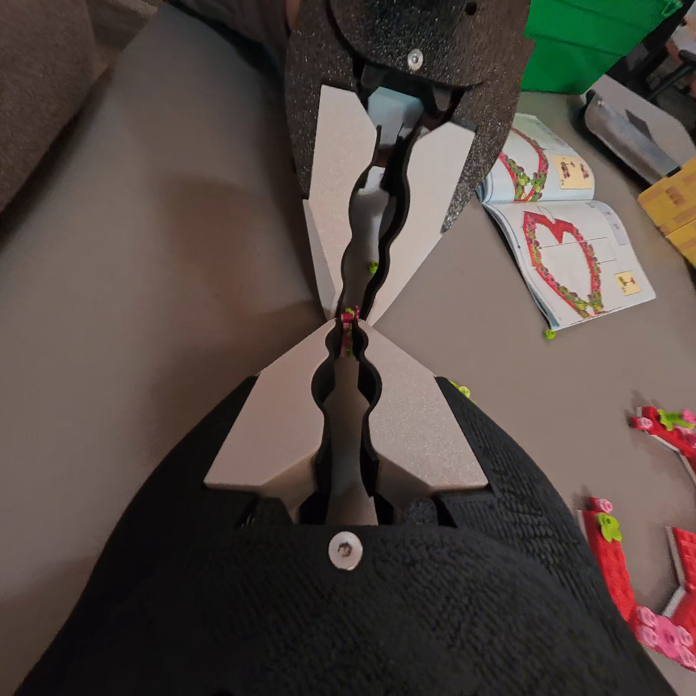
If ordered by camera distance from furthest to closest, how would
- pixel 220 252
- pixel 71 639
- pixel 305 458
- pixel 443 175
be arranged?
1. pixel 220 252
2. pixel 443 175
3. pixel 305 458
4. pixel 71 639

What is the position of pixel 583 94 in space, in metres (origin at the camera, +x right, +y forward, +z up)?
(0.350, 0.434, 0.377)

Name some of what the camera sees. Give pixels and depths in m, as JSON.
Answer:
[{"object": "open instruction booklet", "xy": [572, 260], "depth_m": 0.262}]

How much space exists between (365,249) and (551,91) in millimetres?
427

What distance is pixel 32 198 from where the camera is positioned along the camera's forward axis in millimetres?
140

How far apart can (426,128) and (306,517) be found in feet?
0.587

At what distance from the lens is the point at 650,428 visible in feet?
0.698

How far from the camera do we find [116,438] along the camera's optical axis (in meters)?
0.119

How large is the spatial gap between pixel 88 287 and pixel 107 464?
8.0cm

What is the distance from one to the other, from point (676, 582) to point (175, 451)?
296 mm

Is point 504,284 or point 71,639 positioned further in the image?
point 504,284

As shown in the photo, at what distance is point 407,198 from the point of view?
131 millimetres

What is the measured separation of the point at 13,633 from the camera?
9.2cm

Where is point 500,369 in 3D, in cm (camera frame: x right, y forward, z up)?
(10.3, 19.7, -1.4)

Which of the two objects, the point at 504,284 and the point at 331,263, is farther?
the point at 504,284

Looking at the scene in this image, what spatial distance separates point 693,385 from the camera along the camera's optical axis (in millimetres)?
263

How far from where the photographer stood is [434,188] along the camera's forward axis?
130 millimetres

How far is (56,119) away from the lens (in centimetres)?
14.0
